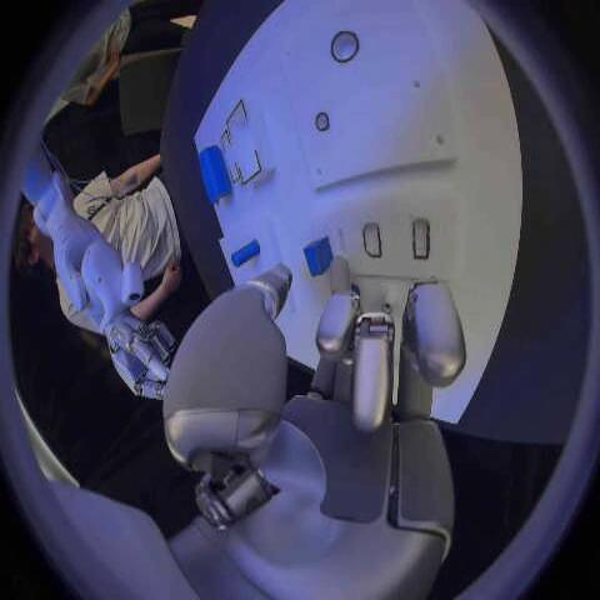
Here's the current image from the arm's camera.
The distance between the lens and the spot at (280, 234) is 19.1 cm.
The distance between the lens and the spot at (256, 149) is 13.8 cm.
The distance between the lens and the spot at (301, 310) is 23.3 cm.
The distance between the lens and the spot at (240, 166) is 16.1 cm.
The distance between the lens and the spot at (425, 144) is 7.0 cm.
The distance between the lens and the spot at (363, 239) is 12.9 cm.
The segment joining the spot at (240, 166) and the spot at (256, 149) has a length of 3.3 cm.
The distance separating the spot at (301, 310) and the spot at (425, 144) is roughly 19.9 cm.
